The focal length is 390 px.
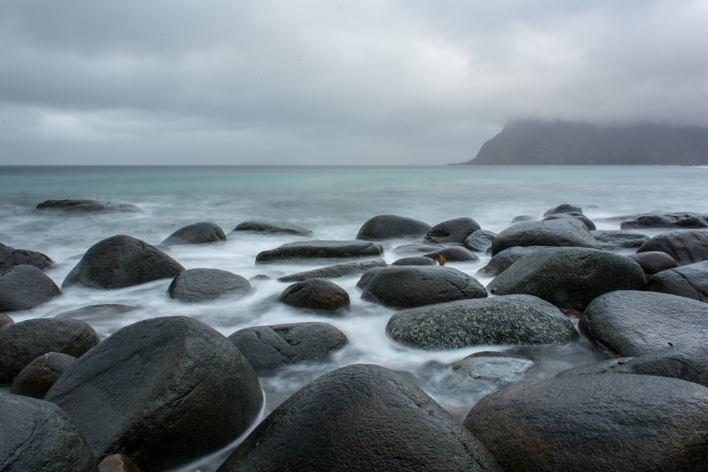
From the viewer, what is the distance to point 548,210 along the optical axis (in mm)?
11328

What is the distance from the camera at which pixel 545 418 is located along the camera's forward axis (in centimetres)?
159

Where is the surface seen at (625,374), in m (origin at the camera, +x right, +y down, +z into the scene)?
(1.25, 0.64, 1.80)

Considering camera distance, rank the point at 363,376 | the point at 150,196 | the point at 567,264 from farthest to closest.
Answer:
1. the point at 150,196
2. the point at 567,264
3. the point at 363,376

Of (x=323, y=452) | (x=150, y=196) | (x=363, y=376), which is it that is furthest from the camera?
(x=150, y=196)

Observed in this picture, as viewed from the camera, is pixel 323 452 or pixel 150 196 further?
pixel 150 196

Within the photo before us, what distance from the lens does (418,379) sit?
8.33ft

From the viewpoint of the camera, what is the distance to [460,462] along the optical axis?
1.31 meters

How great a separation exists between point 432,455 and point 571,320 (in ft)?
8.44

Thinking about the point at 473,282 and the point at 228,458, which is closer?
the point at 228,458

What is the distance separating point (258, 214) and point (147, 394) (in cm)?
1197

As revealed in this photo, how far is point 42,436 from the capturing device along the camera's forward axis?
1274 millimetres

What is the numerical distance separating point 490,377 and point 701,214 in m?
10.1

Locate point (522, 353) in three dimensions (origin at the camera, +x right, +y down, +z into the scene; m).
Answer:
(1.17, 0.82, 2.71)

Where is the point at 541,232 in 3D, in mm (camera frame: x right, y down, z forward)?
(2497, -50, 5215)

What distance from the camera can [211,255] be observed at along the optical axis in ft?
21.5

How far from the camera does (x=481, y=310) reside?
2.92 metres

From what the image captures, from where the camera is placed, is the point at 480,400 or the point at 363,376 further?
the point at 480,400

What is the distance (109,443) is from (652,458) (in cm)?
205

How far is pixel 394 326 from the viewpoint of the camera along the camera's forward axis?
10.2 ft

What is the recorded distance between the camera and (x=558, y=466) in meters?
1.45

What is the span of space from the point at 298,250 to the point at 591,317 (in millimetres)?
3807

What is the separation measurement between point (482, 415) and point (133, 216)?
12.7m
